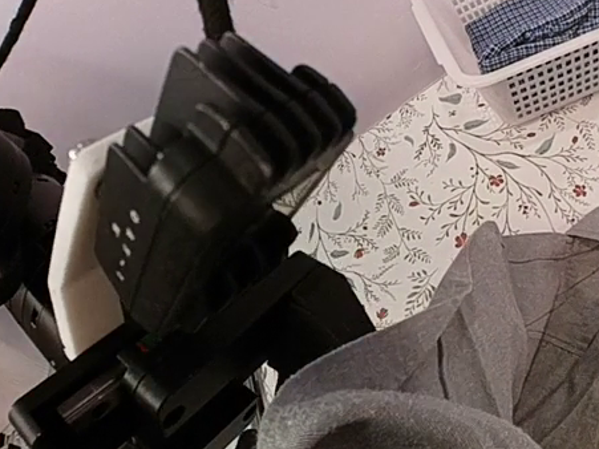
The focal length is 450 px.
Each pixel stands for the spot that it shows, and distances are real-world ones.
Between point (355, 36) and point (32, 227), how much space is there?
524 mm

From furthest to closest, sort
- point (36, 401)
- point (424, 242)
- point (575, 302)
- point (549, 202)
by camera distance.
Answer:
point (424, 242)
point (549, 202)
point (575, 302)
point (36, 401)

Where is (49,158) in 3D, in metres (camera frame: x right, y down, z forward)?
(-0.127, -0.034, 0.206)

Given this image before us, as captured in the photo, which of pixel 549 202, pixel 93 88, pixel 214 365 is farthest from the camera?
pixel 93 88

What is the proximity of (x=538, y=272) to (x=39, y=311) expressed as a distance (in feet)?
1.205

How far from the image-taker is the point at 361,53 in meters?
0.586

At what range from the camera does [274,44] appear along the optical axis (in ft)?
1.782

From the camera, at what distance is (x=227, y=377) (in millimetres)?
127

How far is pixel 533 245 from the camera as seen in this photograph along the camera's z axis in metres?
0.371

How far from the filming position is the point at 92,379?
0.107 metres

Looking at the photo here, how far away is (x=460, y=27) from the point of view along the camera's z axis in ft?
1.803

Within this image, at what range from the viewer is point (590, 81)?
0.385 metres

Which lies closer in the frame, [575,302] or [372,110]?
[575,302]

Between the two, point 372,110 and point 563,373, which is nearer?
point 563,373

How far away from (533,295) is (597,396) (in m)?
0.108

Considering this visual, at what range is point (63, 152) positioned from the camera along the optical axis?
0.541 metres

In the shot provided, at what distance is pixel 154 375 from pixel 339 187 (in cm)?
47.0

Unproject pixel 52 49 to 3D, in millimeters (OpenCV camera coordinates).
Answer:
(-291, -209, 455)

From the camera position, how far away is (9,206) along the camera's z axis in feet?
0.419

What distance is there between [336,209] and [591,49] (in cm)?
33.8

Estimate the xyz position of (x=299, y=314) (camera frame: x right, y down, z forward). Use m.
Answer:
(0.000, 0.027, 0.136)

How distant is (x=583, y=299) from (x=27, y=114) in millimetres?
636

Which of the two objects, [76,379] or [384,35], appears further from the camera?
[384,35]
